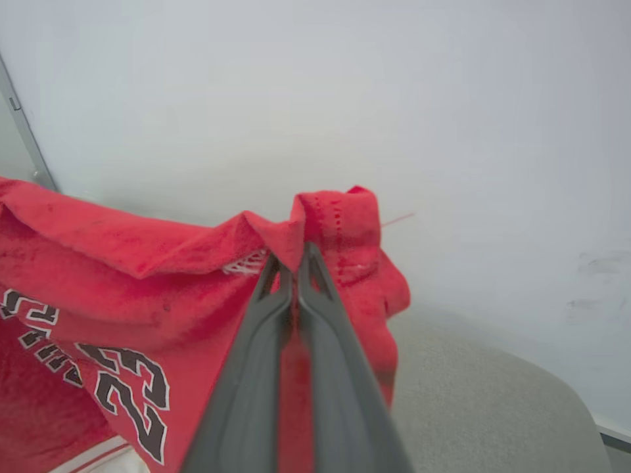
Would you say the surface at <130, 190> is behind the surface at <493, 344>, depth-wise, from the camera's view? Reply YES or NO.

YES.

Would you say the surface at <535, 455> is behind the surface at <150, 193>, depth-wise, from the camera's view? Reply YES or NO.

NO.

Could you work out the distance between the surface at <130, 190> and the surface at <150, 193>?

About 3.0 in.

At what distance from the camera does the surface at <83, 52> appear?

About 25.6 in.

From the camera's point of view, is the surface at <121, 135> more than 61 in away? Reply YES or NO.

NO.

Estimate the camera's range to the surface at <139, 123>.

About 27.9 in.

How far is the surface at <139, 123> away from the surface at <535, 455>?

About 35.6 in.

